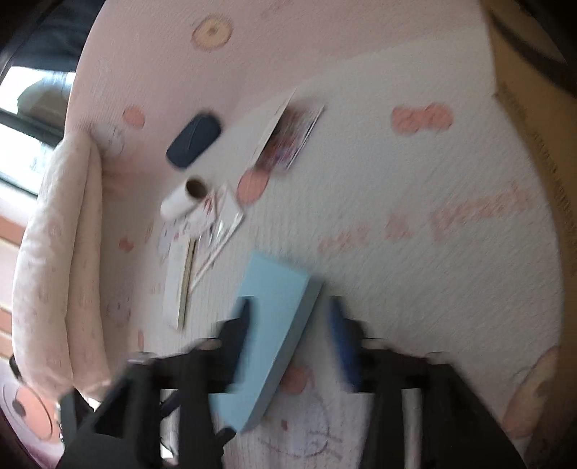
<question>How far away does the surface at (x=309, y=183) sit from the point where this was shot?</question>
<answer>About 19.5 cm.</answer>
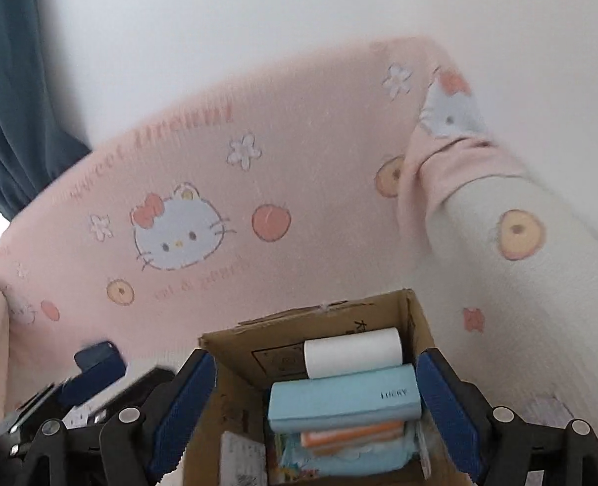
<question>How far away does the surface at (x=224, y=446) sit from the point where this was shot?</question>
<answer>About 26.7 cm.</answer>
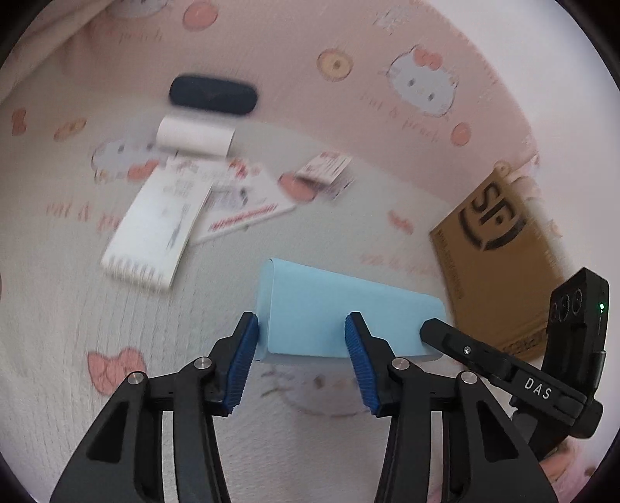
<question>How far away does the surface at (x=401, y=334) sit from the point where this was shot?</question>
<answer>About 14.3 cm.</answer>
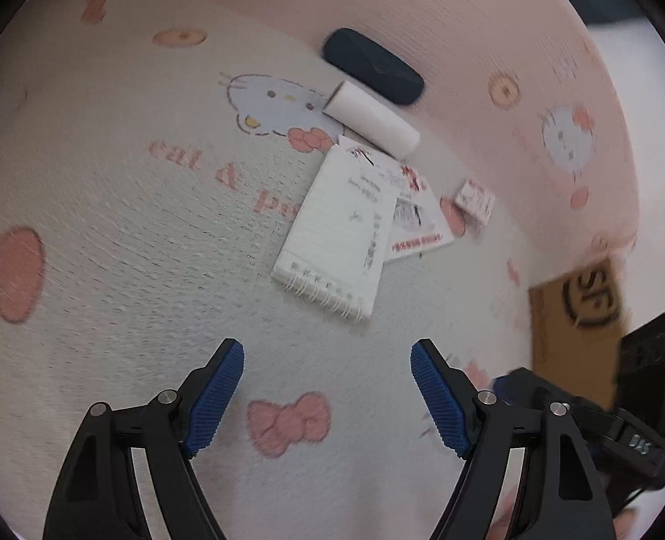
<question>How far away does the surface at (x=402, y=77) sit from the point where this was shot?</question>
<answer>About 29.6 cm.</answer>
